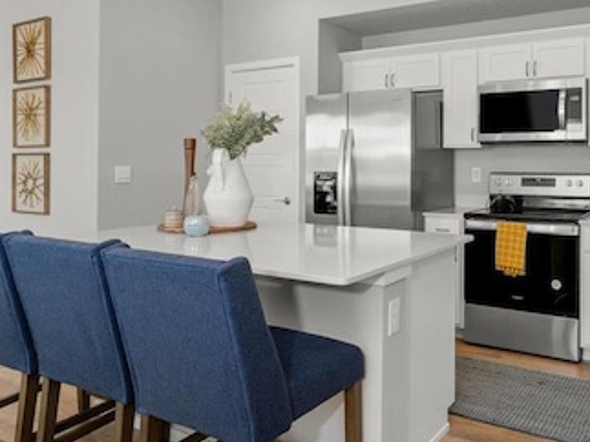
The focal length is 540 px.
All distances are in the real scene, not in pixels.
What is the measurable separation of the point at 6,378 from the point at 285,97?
8.50 ft

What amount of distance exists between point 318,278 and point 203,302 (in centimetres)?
34

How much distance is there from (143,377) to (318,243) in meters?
0.85

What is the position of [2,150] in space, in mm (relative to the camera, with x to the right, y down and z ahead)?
(-2282, -584, 4817)

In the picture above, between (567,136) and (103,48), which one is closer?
(567,136)

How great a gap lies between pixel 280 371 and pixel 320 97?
2927 mm

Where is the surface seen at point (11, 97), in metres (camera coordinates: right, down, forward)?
(-2.18, -0.99, 4.69)

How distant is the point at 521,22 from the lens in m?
3.85

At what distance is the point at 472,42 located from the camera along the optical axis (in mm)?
3647

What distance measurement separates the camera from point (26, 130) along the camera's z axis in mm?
4547

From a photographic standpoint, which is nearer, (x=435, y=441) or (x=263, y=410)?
(x=263, y=410)

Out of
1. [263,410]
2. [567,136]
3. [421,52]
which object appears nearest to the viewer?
[263,410]

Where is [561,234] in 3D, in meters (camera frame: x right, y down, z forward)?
(1.64, 0.09, 3.14)

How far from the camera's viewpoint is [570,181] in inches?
141

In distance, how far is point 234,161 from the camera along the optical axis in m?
2.65

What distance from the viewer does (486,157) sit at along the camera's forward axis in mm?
4032

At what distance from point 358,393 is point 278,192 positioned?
284cm

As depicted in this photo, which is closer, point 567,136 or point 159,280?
point 159,280

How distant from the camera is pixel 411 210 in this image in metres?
3.70

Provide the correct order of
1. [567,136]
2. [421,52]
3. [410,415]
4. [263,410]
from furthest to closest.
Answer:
[421,52], [567,136], [410,415], [263,410]

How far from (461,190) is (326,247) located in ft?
7.91

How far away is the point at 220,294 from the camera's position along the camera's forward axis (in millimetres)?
1370

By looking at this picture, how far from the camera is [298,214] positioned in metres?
4.46
